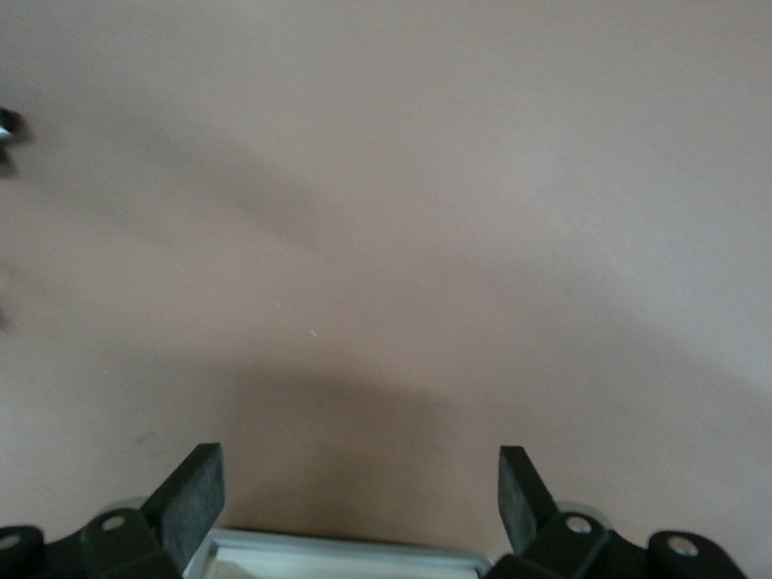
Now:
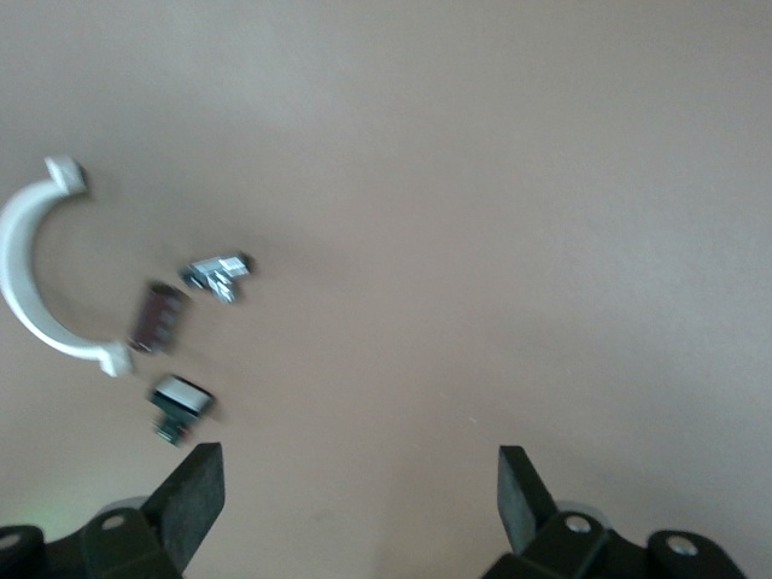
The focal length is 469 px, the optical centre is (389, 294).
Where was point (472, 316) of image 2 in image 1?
[313, 211]
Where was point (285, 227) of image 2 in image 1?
[63, 73]
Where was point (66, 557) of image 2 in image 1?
on the gripper
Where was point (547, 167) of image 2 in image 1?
[408, 21]
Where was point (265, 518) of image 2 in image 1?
[76, 440]
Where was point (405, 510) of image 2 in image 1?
[240, 431]
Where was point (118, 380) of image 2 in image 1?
out of view
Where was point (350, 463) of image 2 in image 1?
[173, 380]
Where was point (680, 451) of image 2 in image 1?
[536, 372]
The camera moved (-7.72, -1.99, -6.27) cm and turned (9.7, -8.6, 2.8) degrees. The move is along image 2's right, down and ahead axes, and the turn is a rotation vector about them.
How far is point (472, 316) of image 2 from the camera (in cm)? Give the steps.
Match in image 1: (313, 211)
Lens distortion: small
Without the rotation = (313, 211) rotated by (-9.7, 8.6, -2.8) degrees = (383, 294)
Shift in x = 383 - 472 = -89 px
Pixels from centre = 383 - 389 = -6 px
Depth = (focal length * move right - pixels from centre * move ahead) / shift = (469 * (-7.72) - (-6) * (-6.27)) / (-89) = (-3620.68 - 37.62) / (-89) = -3658.3 / (-89) = 41.1 cm
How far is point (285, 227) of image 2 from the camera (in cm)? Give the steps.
Match in image 1: (63, 73)
Lens distortion: small
Without the rotation = (63, 73) rotated by (-9.7, 8.6, -2.8) degrees = (166, 190)
Shift in x = 166 - 285 = -119 px
Pixels from centre = 166 - 389 = -223 px
Depth = (focal length * move right - pixels from centre * move ahead) / shift = (469 * (-7.72) - (-223) * (-6.27)) / (-119) = (-3620.68 - 1398.21) / (-119) = -5018.89 / (-119) = 42.2 cm
